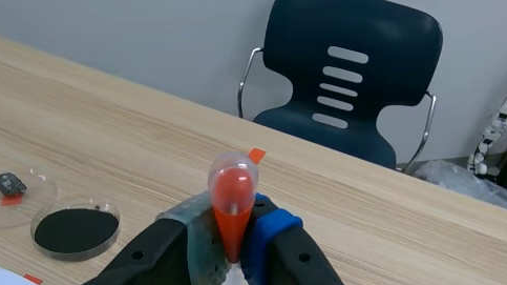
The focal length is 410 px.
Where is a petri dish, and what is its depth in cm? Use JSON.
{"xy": [78, 228], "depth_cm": 43.4}
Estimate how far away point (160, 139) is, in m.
0.58
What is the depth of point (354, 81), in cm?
111.8
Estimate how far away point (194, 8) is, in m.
1.20
